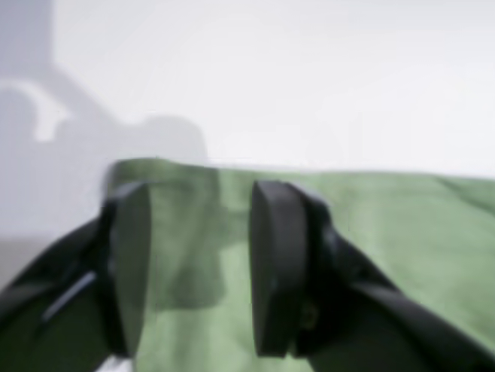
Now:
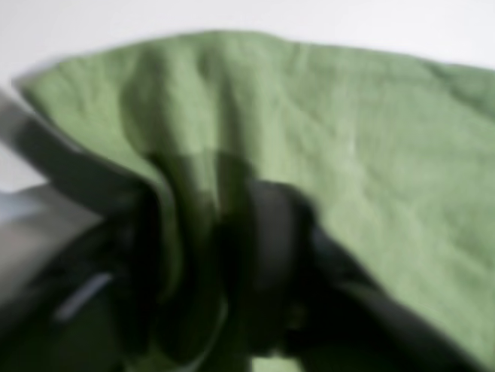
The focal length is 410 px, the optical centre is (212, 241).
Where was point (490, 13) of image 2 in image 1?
out of view
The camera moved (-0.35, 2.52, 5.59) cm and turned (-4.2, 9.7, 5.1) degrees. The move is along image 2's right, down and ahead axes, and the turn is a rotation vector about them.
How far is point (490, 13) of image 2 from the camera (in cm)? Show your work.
Same point in image 1: out of view, so can't triangulate
Depth ≈ 14.3 cm
